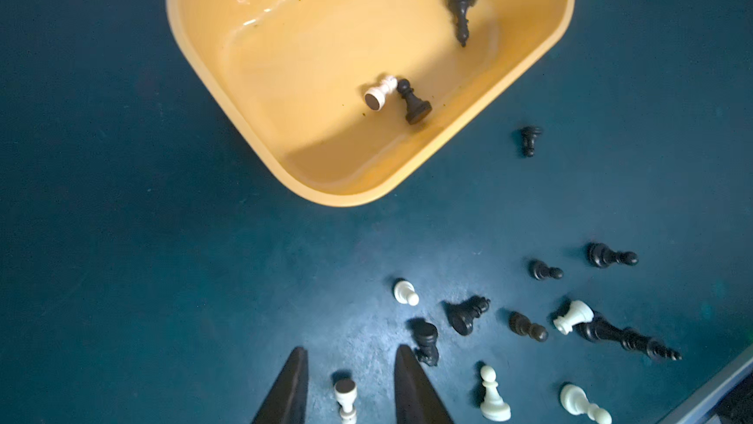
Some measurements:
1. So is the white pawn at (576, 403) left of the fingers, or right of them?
Right
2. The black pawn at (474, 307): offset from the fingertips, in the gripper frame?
98 millimetres right, 84 millimetres down and 109 millimetres forward
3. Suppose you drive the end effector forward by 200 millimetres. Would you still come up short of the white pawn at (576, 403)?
No
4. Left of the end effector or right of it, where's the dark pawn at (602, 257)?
Right
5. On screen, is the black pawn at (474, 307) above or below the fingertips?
Above
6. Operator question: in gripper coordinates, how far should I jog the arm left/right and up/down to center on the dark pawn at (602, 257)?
221 millimetres right and 66 millimetres down
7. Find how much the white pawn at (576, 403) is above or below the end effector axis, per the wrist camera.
159 millimetres down
